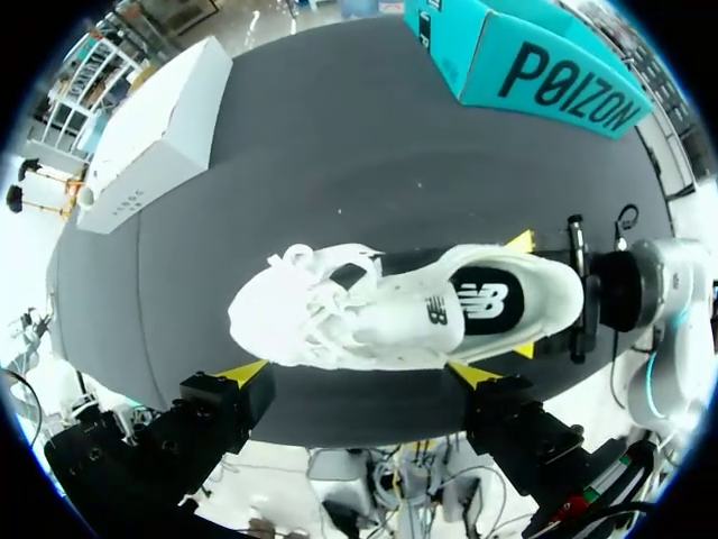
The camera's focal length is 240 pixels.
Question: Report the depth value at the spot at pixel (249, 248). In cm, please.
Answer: Roughly 25.0 cm.

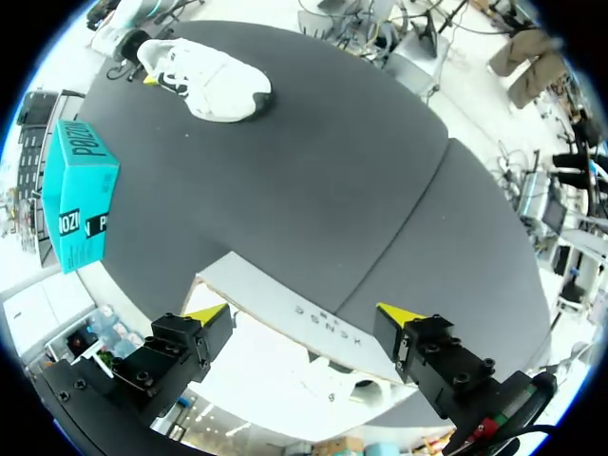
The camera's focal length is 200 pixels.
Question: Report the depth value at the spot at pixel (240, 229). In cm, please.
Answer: Roughly 29.3 cm.

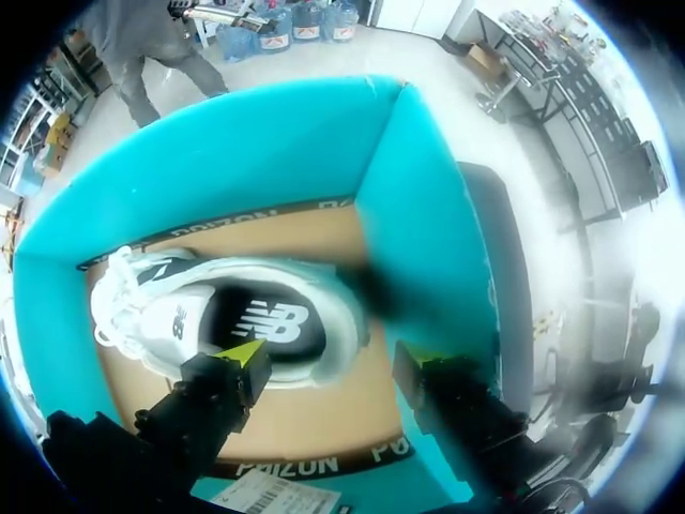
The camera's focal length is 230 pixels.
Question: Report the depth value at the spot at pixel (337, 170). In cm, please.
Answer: Roughly 15.4 cm.

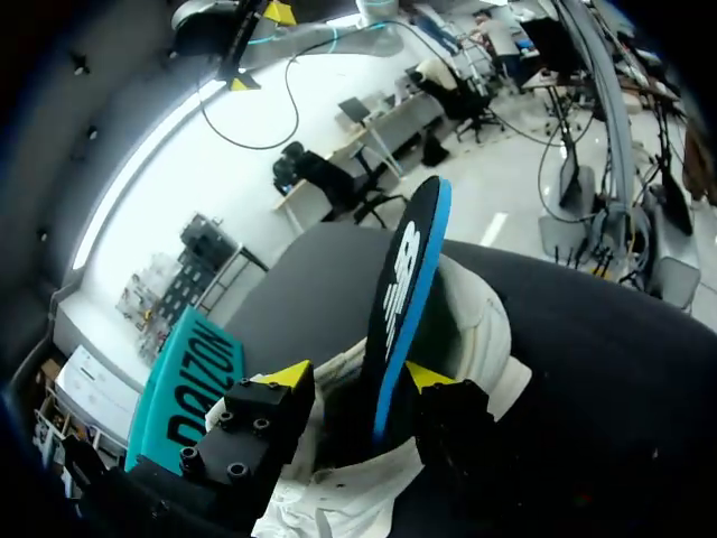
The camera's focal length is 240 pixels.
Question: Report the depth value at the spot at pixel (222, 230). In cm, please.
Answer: Roughly 246.3 cm.

